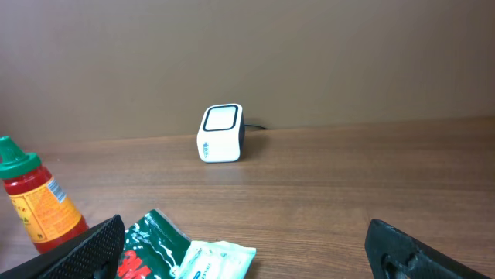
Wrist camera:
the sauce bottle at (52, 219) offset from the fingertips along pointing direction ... 0.169 meters
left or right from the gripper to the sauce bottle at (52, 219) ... left
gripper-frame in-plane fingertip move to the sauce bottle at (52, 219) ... left: 0.245 meters; down: 0.152 meters
